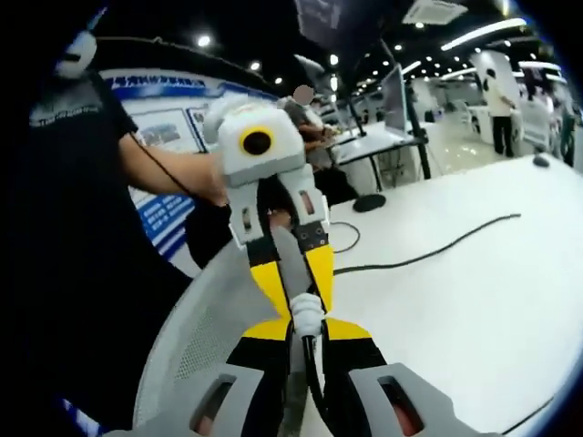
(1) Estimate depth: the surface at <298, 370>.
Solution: Roughly 21.9 centimeters.
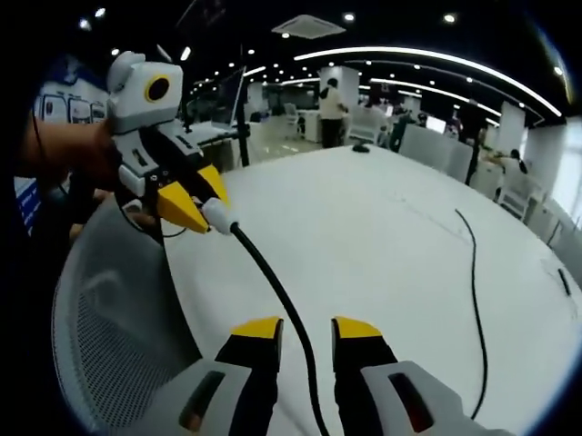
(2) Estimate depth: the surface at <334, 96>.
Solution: Roughly 289.4 centimeters.
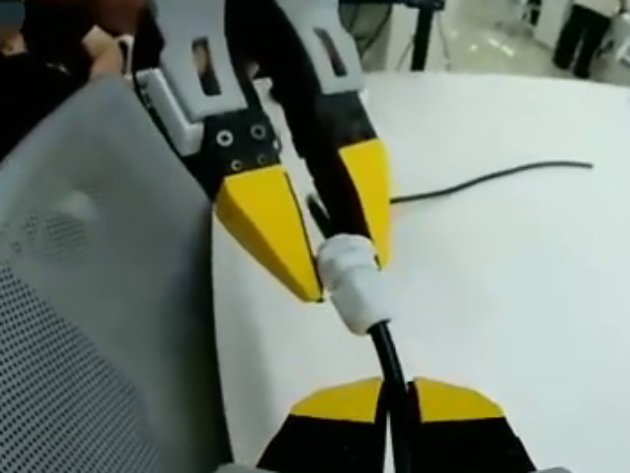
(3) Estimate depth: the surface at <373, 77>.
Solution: Roughly 60.0 centimeters.
